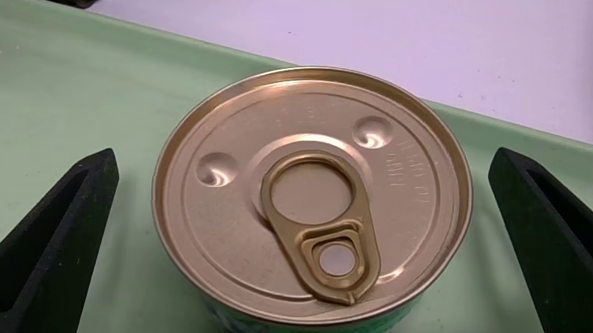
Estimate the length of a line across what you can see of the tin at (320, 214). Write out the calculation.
Actual span ≈ 6.3 cm
Edge pixels: (193, 108), (418, 296)
Span in pixels = sqrt((418 - 193)^2 + (296 - 108)^2) = 293 px
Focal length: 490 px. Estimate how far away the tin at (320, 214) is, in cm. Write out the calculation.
Depth = focal length * actual span / span in pixels = 490 * 6.3 / 293 = 10.5 cm
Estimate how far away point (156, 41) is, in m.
0.179
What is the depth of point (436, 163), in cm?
10.2
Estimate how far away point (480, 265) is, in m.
0.131
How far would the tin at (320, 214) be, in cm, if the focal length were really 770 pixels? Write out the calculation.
Depth = focal length * actual span / span in pixels = 770 * 6.3 / 293 = 16.6 cm
